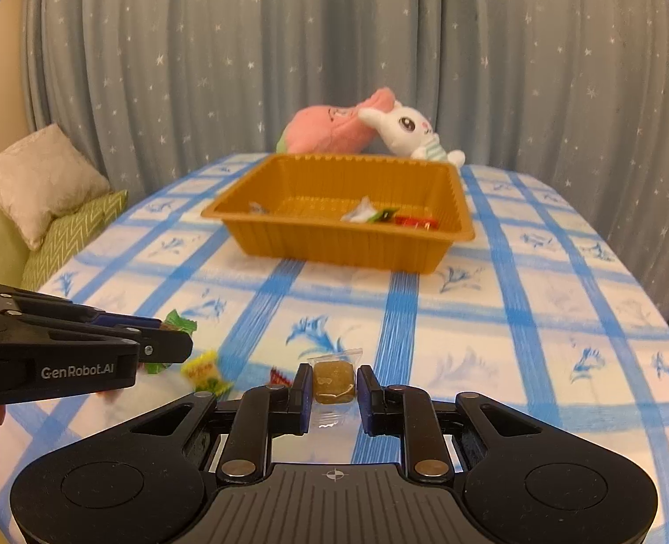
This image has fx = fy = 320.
lens-to-yellow-wrapped candy at column 206, row 374 distance (centimeters):
20.9
the spot at pixel column 594, row 323 distance from viewpoint (centimeters):
25.1
greater camera distance (the spot at pixel column 586, row 409, the blue-checked tablecloth at column 490, row 324):
blue-checked tablecloth at column 490, row 324
viewer distance to the starry grey curtain at column 534, row 76 (centimeters):
58.7
camera distance the spot at pixel column 241, row 231 minus the spot at pixel column 341, row 226 (centimeters):
4.8
depth reading for the table at column 534, row 297 (centimeters):
28.9
point-to-point distance the table at column 534, row 297–the blue-checked tablecloth at column 490, row 324 (centimeters):
7.6
farther item, the spot at pixel column 238, row 103 vs the spot at pixel column 427, row 297:
spot at pixel column 238, row 103
